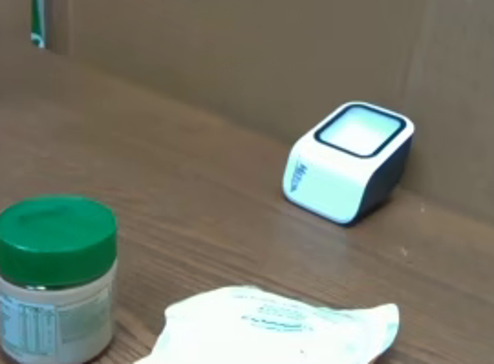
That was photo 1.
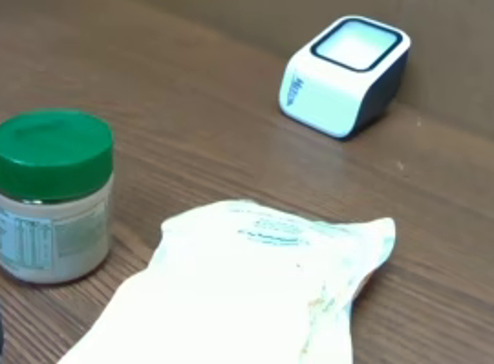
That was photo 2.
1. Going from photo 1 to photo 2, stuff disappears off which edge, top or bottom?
top
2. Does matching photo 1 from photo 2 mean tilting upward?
yes
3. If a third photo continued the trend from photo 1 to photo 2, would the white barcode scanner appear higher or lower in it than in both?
higher
